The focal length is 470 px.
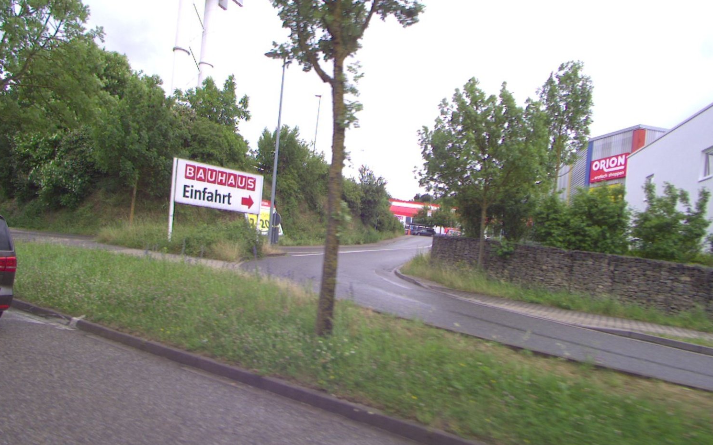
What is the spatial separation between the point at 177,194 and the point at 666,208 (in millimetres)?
15270

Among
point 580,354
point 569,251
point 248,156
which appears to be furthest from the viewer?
point 248,156

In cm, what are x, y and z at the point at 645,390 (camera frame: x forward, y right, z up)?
(466, 278, -157)

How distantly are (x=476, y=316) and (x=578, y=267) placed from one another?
19.5 ft

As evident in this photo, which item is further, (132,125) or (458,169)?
(132,125)

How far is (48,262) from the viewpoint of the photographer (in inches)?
386

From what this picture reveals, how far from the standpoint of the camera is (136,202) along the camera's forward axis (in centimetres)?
2575

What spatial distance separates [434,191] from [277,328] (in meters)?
9.70

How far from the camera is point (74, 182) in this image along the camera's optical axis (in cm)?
2556

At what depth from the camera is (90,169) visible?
26.3 m

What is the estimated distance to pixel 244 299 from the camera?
766cm

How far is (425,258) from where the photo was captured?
2125cm

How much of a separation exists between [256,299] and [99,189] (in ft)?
76.5

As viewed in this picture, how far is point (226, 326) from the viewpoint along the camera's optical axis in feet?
20.7

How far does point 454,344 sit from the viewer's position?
5702 millimetres

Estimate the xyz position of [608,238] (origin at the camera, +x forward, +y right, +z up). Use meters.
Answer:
(13.96, 7.15, -0.46)

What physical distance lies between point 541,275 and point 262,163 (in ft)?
82.4

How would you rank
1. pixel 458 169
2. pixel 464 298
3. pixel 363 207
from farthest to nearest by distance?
pixel 363 207 → pixel 458 169 → pixel 464 298

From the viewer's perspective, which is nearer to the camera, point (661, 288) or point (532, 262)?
point (661, 288)

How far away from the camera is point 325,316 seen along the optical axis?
5.96 metres

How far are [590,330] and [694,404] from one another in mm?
4808

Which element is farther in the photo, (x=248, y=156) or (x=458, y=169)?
(x=248, y=156)

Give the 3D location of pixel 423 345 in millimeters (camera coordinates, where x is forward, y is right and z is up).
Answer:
(5727, 807, -1443)
